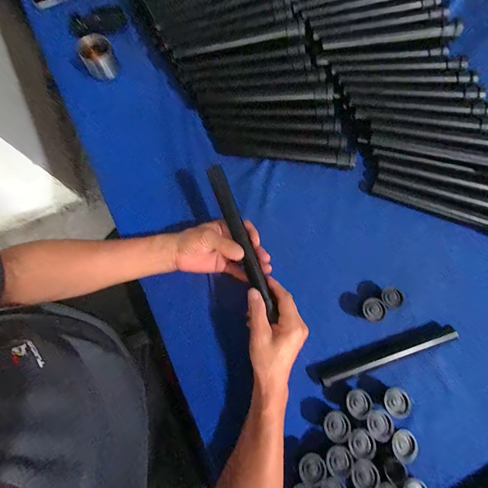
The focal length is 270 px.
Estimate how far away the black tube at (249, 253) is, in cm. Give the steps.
Edge pixels: (211, 165), (276, 323)
Physical size ~ 26.8 cm
Size in pixels = sqrt((276 - 211)**2 + (323 - 165)**2) = 171 px
Distance from the camera = focal length * physical size / size in pixels = 270 * 26.8 / 171 = 42.3 cm
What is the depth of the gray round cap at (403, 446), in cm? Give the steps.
Edge pixels: (404, 429), (404, 464)
Physical size ~ 4.8 cm
Size in pixels = 464 - 429 = 35 px
Distance from the camera = focal length * physical size / size in pixels = 270 * 4.8 / 35 = 37.0 cm
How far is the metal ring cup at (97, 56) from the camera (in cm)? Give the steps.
Edge pixels: (89, 34), (106, 80)
Physical size ~ 9.9 cm
Size in pixels = sqrt((106 - 89)**2 + (80 - 34)**2) = 49 px
Distance from the camera = focal length * physical size / size in pixels = 270 * 9.9 / 49 = 54.6 cm
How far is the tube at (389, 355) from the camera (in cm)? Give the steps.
Edge pixels: (320, 377), (452, 327)
Physical size ~ 21.8 cm
Size in pixels = sqrt((452 - 320)**2 + (377 - 327)**2) = 141 px
Distance from the camera = focal length * physical size / size in pixels = 270 * 21.8 / 141 = 41.7 cm
